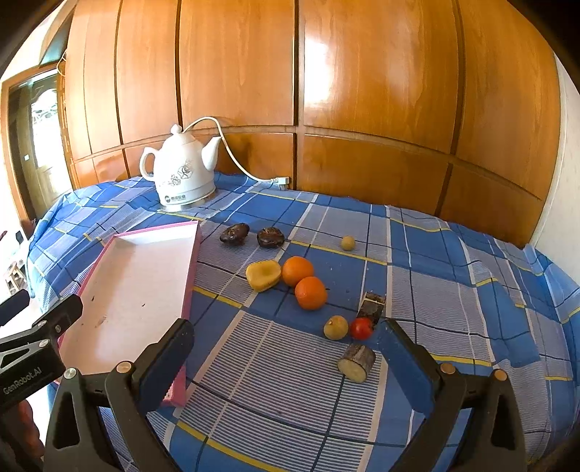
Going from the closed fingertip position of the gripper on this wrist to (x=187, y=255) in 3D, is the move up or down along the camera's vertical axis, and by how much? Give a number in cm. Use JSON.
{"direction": "up", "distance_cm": 3.4}

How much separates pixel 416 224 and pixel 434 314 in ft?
0.809

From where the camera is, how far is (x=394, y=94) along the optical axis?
345 millimetres

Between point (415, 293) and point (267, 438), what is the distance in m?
0.260

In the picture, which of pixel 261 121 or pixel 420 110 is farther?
pixel 261 121

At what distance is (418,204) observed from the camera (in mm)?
476

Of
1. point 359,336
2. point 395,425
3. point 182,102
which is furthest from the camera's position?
point 182,102

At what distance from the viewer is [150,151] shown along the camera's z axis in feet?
1.413

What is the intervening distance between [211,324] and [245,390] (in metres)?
0.088

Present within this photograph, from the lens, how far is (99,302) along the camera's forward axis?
23.9cm

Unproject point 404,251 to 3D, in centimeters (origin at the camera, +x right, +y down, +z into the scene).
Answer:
(20.6, -0.4, 35.0)

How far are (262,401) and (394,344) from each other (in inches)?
5.57

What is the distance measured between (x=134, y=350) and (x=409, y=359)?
259mm

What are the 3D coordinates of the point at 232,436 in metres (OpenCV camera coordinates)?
(-0.045, 0.156, 0.138)

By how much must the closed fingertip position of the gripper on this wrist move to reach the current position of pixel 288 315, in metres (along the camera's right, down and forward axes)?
(0.002, 0.035, 0.123)

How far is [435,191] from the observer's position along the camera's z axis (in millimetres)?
438

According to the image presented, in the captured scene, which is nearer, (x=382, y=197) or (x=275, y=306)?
(x=275, y=306)

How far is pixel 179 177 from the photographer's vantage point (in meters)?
0.421

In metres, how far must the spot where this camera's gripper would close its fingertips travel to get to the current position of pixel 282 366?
0.101

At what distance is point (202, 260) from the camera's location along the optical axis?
1.057 ft

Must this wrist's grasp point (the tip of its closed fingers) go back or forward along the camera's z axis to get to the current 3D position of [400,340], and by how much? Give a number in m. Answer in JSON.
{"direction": "back", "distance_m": 0.048}

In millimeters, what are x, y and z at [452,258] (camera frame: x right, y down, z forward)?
(312, 9, 331)

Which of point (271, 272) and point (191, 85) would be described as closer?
point (271, 272)

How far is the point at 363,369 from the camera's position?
0.169 metres

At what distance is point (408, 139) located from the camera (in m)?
0.396

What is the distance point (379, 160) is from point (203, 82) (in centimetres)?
51.6

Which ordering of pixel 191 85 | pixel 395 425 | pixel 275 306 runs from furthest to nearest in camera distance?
pixel 191 85
pixel 275 306
pixel 395 425
